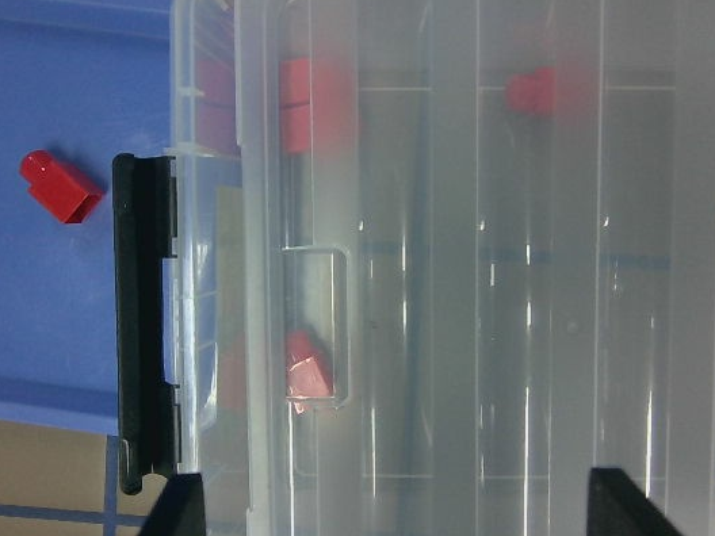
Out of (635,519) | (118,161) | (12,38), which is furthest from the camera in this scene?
(12,38)

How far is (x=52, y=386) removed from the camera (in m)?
0.498

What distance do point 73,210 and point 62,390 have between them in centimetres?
14.6

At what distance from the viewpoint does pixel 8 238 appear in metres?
0.488

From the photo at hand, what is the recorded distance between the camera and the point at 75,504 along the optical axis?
1.674 ft

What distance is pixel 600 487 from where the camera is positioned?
13.9 cm

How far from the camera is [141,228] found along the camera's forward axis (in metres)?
0.303

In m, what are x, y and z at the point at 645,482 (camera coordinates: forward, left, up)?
(0.296, -0.134, -0.100)

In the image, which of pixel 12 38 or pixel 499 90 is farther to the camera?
pixel 12 38

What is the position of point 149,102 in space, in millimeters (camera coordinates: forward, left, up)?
(477, 160, 128)

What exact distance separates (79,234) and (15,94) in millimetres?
119

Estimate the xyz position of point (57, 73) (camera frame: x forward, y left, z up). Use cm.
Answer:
(47.5, 23.1, 15.0)

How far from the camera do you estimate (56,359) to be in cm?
49.7

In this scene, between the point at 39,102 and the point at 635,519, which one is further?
the point at 39,102

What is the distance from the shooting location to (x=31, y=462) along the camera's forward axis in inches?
19.95

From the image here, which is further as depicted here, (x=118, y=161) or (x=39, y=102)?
(x=39, y=102)

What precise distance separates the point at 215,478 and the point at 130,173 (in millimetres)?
157

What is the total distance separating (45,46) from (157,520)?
1.507 feet

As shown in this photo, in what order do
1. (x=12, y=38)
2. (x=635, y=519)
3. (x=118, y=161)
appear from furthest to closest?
(x=12, y=38)
(x=118, y=161)
(x=635, y=519)

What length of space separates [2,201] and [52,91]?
9.5 cm

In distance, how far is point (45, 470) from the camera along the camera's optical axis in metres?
0.507

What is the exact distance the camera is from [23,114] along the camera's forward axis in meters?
0.479

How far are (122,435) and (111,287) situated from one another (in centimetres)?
20.6
